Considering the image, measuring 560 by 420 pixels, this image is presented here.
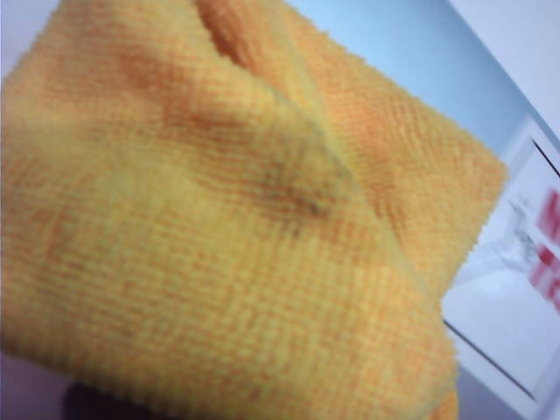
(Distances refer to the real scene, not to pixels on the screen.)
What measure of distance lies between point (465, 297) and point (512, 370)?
3.8cm

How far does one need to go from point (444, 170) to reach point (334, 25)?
0.167ft

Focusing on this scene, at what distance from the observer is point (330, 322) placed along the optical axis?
6.8 centimetres

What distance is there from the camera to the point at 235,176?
0.076 m

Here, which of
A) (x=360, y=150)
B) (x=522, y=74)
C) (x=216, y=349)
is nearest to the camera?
(x=216, y=349)

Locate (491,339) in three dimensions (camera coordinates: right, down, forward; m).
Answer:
(0.072, 0.046, 0.139)

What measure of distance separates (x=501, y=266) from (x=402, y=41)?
82 millimetres

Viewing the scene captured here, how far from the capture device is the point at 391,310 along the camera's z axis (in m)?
0.071

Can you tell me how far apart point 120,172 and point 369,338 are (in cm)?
5.2

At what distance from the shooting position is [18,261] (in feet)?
0.218

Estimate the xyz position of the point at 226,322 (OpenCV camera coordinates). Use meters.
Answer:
(-0.010, 0.019, 0.066)

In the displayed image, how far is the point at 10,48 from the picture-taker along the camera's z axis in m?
0.083

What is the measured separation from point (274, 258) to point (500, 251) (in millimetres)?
100

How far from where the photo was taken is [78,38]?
75mm

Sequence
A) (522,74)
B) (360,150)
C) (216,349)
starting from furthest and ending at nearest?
(522,74) → (360,150) → (216,349)

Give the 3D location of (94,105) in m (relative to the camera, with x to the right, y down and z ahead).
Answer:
(-0.036, -0.020, 0.076)

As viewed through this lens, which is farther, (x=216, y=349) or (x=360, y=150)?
(x=360, y=150)

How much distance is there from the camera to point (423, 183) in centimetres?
8.8

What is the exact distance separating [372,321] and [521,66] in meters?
0.115

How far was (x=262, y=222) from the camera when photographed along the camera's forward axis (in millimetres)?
75

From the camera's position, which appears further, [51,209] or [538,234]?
[538,234]

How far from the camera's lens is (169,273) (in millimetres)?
67
